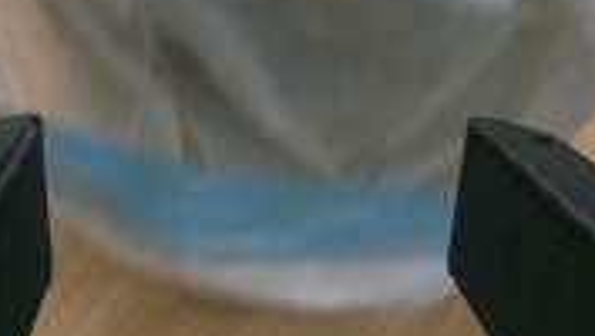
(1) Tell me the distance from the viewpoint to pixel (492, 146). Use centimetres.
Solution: 10 cm
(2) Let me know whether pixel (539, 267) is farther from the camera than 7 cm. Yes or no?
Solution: yes
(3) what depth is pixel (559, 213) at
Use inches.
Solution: 3 in
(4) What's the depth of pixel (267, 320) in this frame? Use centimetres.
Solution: 29 cm
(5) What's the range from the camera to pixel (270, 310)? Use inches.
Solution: 11 in
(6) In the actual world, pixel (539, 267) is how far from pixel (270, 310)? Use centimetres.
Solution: 21 cm
